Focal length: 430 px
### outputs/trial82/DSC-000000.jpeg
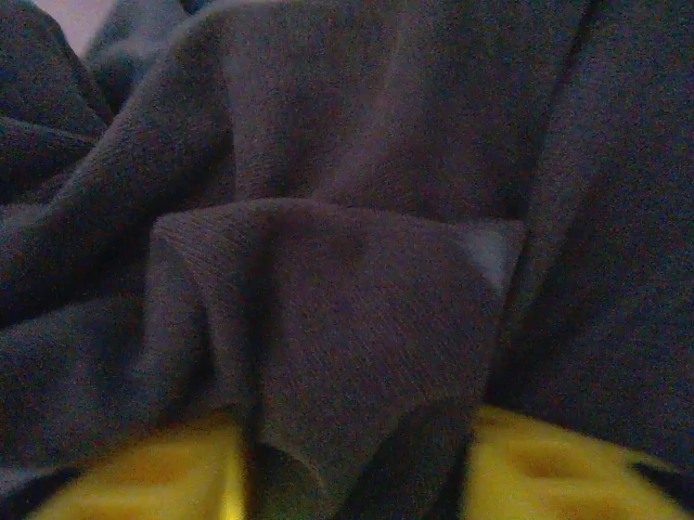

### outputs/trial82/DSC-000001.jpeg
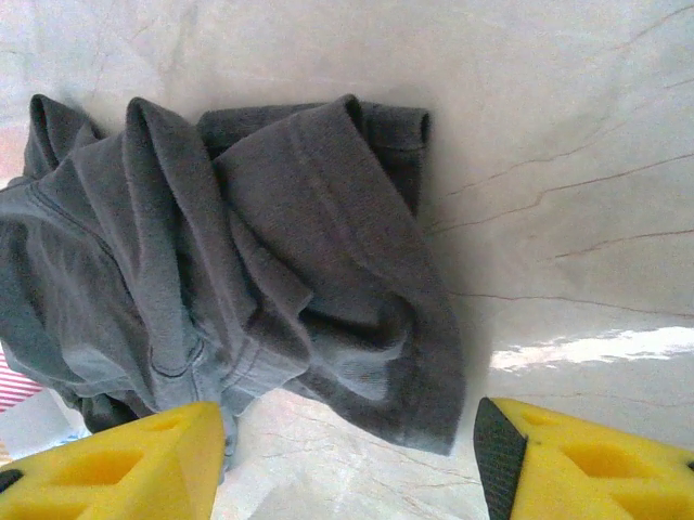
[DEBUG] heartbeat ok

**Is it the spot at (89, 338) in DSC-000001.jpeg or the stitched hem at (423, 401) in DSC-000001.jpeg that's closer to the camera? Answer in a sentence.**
For the spot at (89, 338) in DSC-000001.jpeg versus the stitched hem at (423, 401) in DSC-000001.jpeg, closer to the camera is the stitched hem at (423, 401) in DSC-000001.jpeg.

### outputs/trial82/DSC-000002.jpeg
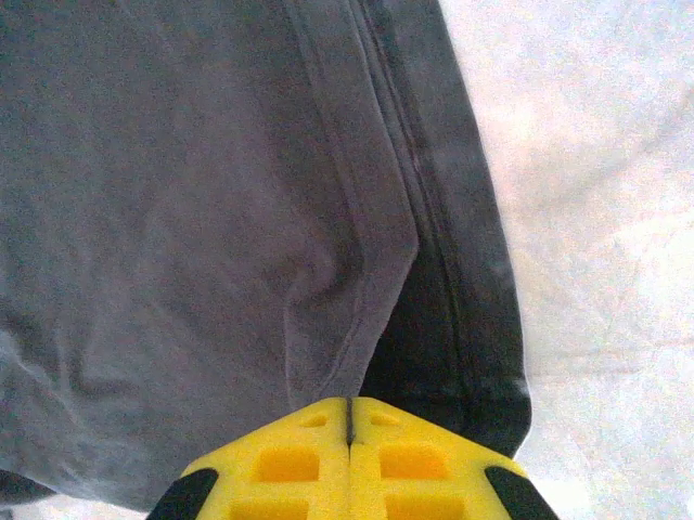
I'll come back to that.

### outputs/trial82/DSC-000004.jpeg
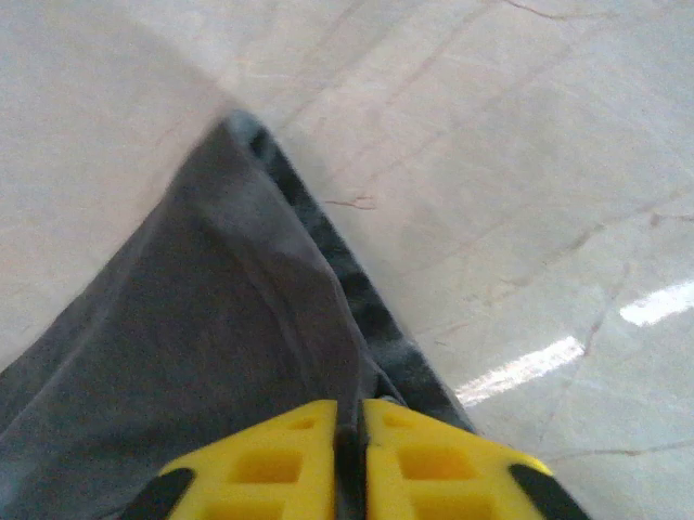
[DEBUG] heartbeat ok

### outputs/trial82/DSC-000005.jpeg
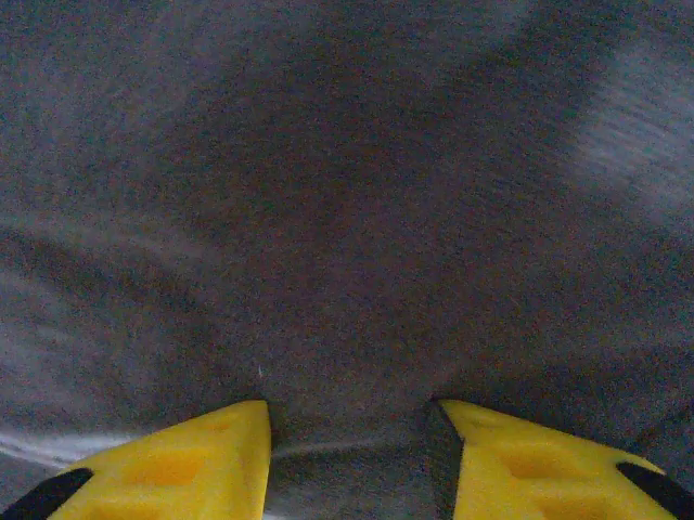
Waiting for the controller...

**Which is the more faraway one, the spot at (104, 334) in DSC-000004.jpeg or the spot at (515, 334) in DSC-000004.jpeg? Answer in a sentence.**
Seen from the camera, of the spot at (104, 334) in DSC-000004.jpeg and the spot at (515, 334) in DSC-000004.jpeg the further one is the spot at (104, 334) in DSC-000004.jpeg.

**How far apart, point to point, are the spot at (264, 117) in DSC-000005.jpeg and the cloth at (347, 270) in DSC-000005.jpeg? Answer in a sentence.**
The cloth at (347, 270) in DSC-000005.jpeg lies at a distance from the spot at (264, 117) in DSC-000005.jpeg of about 30 millimeters.

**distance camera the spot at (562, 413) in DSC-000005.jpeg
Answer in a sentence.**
Looking through the camera, the spot at (562, 413) in DSC-000005.jpeg is about 87 millimeters away.

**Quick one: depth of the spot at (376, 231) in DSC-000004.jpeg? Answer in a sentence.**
The spot at (376, 231) in DSC-000004.jpeg has a depth from the camera of 135 millimeters.

